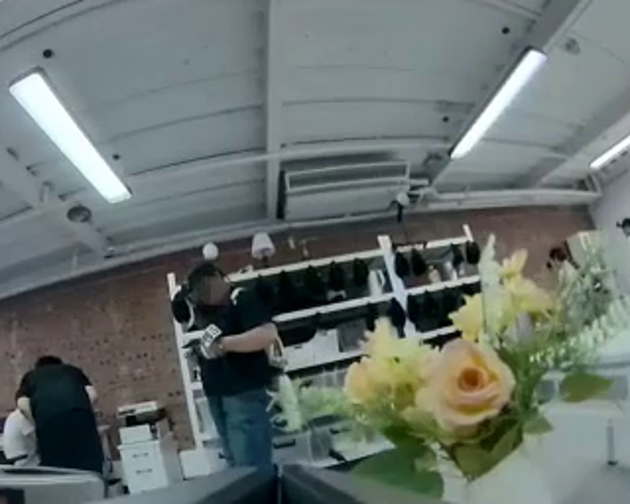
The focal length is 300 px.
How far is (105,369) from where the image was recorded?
2.571m

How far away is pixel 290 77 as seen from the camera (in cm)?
210.6

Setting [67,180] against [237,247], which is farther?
[237,247]

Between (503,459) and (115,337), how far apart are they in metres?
3.544

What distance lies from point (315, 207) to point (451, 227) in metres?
1.877

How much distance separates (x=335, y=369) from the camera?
7.975 ft

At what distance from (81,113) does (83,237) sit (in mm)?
1488

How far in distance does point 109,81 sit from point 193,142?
848 mm

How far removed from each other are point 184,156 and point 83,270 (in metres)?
1.854

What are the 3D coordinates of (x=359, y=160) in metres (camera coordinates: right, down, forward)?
(0.441, -0.915, 2.988)

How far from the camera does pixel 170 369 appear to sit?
8.849ft

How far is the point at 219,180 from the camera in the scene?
2909mm

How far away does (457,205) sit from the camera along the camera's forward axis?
3865 millimetres

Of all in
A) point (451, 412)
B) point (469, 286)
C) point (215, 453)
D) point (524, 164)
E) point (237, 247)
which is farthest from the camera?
point (524, 164)

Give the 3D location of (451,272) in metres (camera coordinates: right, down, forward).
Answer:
(1.385, 0.172, 2.904)

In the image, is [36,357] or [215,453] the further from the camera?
[36,357]

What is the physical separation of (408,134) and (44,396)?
3.968 m

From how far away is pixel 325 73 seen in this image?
214.4 centimetres

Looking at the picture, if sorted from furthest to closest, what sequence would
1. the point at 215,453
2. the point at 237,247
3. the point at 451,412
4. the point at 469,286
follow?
the point at 237,247, the point at 469,286, the point at 215,453, the point at 451,412

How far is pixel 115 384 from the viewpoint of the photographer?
2524 millimetres

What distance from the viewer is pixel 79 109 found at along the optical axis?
1672mm

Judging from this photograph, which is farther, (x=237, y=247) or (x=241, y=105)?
(x=237, y=247)

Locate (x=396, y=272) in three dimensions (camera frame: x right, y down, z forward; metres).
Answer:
(0.758, 0.178, 2.728)
